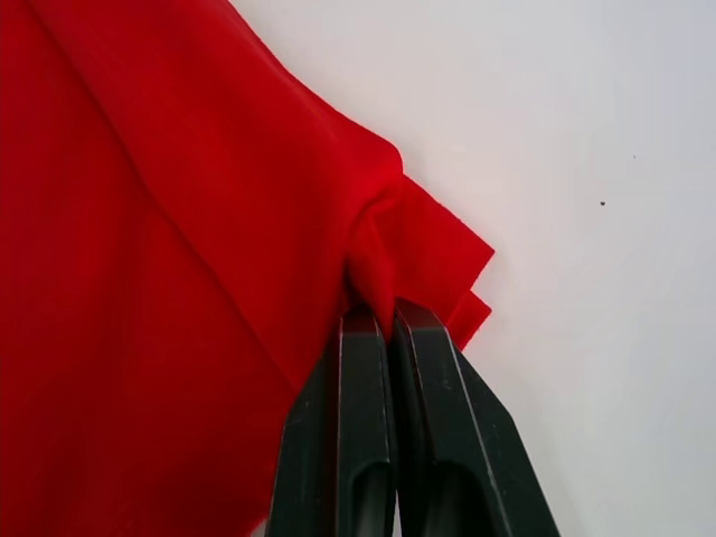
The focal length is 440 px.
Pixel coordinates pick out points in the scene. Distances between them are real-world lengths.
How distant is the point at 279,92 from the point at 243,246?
0.134ft

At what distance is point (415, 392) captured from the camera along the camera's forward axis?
6.4 centimetres

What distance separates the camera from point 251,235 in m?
0.105

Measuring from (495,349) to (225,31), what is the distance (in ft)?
0.359

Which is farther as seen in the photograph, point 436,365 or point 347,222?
point 347,222

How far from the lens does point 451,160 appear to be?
0.379 feet

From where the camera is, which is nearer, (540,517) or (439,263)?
(540,517)

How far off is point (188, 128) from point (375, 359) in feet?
0.272

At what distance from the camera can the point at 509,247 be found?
0.111 m

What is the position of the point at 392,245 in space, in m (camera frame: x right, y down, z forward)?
(0.008, -0.005, 0.101)

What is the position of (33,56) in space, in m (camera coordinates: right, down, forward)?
(-0.092, -0.059, 0.122)

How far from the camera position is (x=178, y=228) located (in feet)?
0.353

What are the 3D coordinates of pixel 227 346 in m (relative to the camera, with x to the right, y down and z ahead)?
(-0.030, 0.018, 0.100)

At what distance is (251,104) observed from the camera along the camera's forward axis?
0.112 m

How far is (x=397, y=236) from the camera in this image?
0.334 ft

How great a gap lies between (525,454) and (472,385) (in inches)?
0.45

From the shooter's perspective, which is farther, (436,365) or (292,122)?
(292,122)

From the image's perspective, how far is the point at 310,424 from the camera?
6.1cm

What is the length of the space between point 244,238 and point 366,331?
0.151 feet

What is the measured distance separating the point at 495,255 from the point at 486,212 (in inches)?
0.46

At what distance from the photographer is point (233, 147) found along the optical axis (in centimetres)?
11.1
